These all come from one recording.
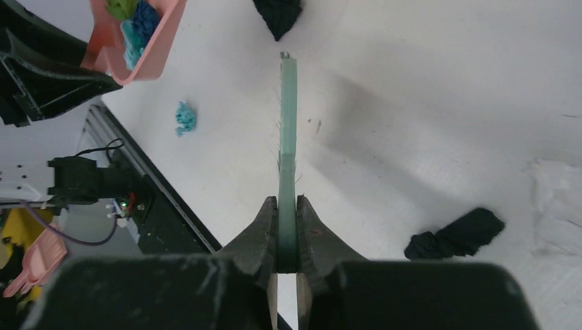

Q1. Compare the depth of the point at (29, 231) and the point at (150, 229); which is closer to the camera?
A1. the point at (150, 229)

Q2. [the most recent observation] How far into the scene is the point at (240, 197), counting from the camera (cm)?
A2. 43.5 cm from the camera.

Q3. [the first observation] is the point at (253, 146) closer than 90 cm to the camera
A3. yes

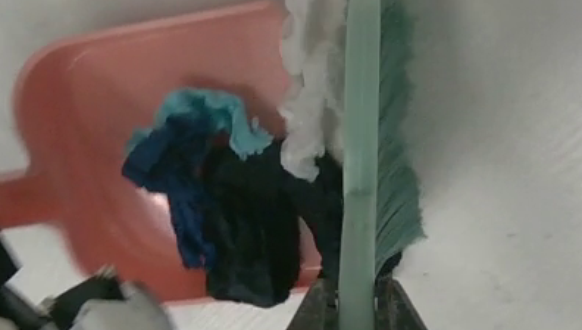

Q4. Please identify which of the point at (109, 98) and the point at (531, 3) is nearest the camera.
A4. The point at (531, 3) is in front.

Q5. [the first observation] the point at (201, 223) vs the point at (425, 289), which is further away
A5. The point at (201, 223), I'd say.

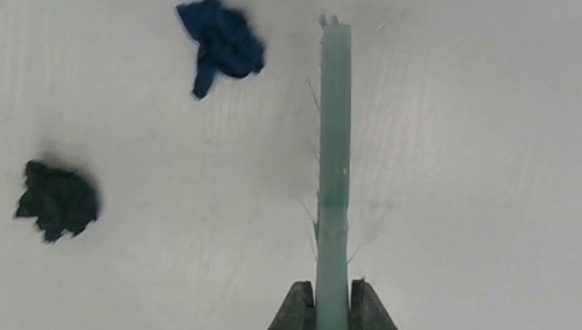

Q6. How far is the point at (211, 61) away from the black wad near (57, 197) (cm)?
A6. Approximately 12.3 cm.

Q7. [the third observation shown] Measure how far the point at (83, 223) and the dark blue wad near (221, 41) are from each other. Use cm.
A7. Roughly 13.9 cm.

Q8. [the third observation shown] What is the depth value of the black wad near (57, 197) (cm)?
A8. 35.1 cm or so.

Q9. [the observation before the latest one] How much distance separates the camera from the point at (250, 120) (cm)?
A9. About 29.9 cm from the camera.

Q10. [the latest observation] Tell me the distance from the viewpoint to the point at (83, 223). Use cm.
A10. Maybe 35.8 cm.

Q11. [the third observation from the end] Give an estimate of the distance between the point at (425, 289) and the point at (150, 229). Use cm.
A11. I'd say 62.3 cm.

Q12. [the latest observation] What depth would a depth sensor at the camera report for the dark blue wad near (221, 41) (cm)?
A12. Close to 33.4 cm.

